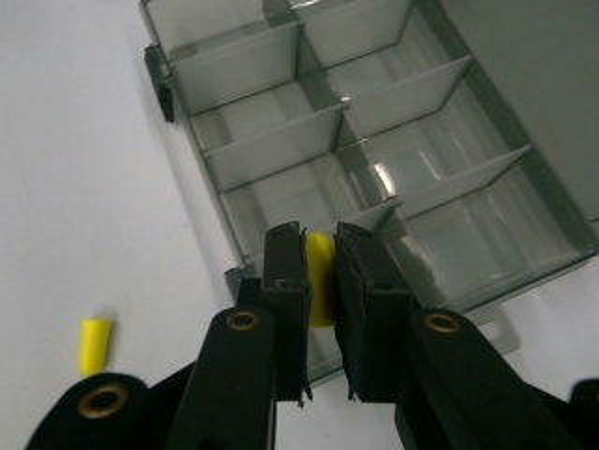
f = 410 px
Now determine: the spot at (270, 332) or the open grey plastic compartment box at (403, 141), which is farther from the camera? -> the open grey plastic compartment box at (403, 141)
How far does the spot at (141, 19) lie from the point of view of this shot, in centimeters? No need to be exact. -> 24 cm
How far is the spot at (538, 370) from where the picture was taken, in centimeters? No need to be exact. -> 19 cm
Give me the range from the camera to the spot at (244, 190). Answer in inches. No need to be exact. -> 8 in
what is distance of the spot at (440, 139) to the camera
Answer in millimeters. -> 218 mm
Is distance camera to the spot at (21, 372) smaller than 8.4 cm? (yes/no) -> no
